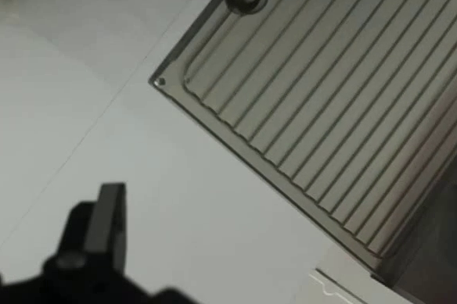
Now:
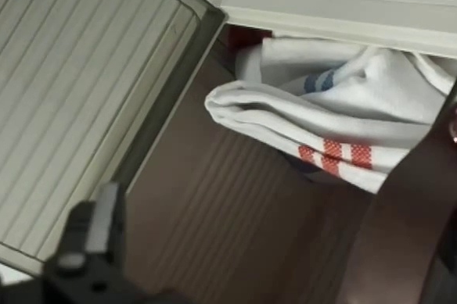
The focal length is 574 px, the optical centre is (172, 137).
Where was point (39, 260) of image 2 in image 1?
[363, 244]
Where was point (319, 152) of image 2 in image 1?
out of view
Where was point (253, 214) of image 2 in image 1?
out of view
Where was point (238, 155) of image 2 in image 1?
out of view
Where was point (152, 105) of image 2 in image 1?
out of view
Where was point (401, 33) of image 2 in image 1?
out of view
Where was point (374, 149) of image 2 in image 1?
out of view
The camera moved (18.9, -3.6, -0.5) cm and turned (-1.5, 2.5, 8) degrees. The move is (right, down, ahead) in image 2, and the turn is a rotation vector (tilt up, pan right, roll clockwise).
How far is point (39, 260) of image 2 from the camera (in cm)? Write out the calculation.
Same point in image 1: (363, 244)
Lens distortion: small
With the camera's turn undone = (363, 244) rotated by (1.5, -2.5, -8) degrees = (347, 202)
Shift in x = 347 - 39 = 308 px
Pixels from centre = 347 - 172 = 175 px
Depth = (focal length * move right - pixels from centre * move ahead) / shift = (574 * 18.9 - 175 * (-0.5)) / 308 = (10848.6 - (-87.5)) / 308 = 10936.1 / 308 = 35.5 cm
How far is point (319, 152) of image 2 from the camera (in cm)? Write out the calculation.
Same point in image 1: out of view, so can't triangulate
Depth: about 30.0 cm
